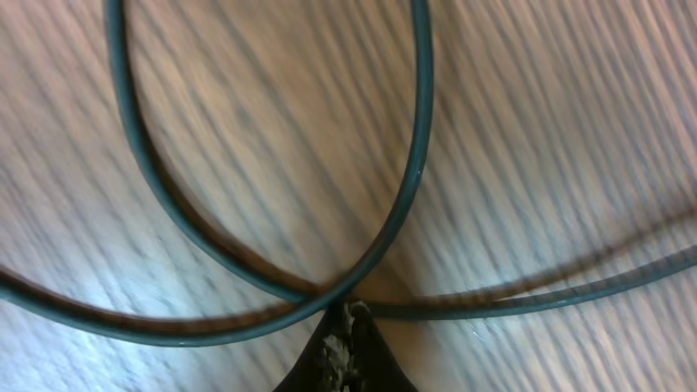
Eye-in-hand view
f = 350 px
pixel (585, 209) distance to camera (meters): 0.10
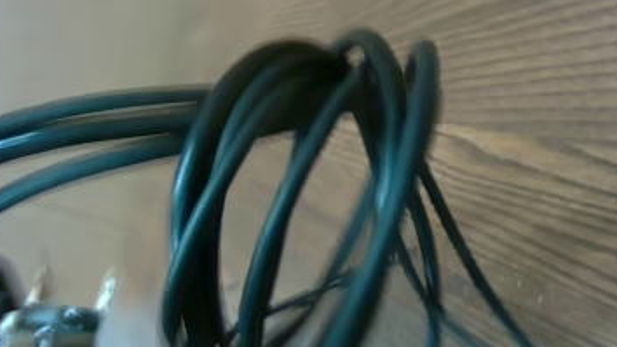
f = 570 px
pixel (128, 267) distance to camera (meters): 0.85
